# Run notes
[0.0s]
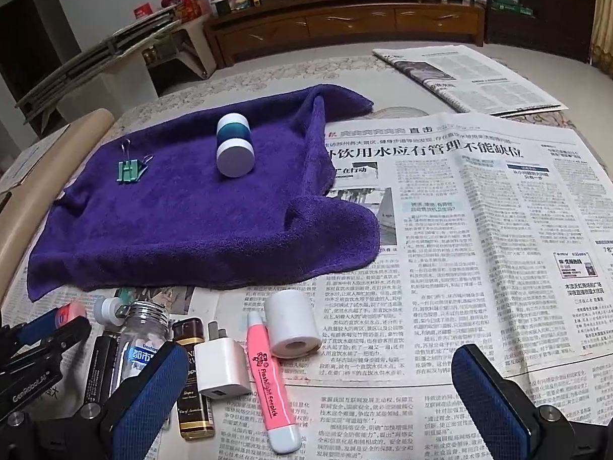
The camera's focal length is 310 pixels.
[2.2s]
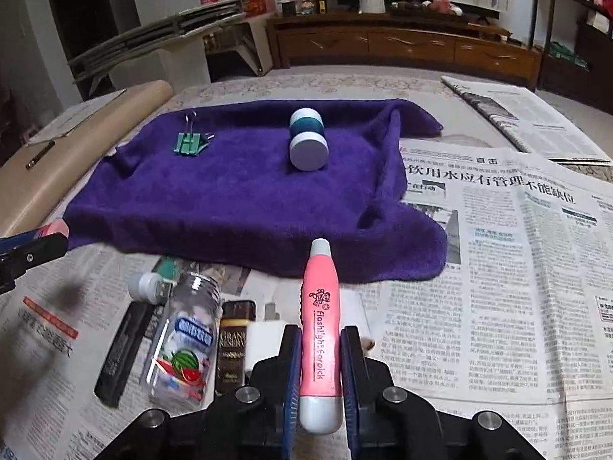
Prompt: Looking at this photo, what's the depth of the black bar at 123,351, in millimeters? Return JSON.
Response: {"estimate_mm": 176}

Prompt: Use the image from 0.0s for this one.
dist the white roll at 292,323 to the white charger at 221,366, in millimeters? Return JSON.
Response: {"estimate_mm": 46}

